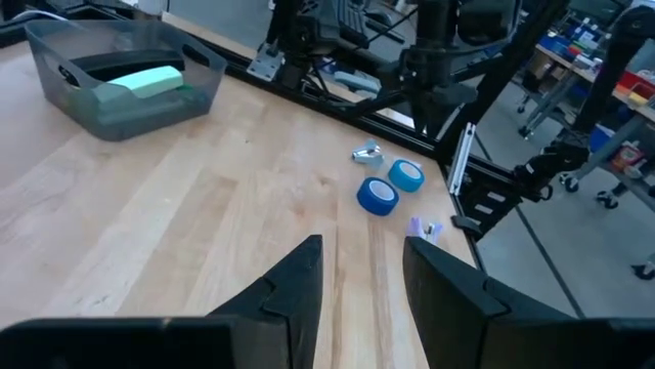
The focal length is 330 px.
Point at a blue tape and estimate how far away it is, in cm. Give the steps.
Pixel: (379, 199)
Edges: (361, 186), (394, 207)
Size in the image = √((394 - 361)² + (207 - 186)²) = 39 px
Actual size ≈ 5.8 cm
Depth = focal length · actual size / size in the image = 330 · 5.8 / 39 = 49.1 cm
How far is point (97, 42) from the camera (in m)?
0.428
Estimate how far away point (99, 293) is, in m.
0.267
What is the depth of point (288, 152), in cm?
52.5
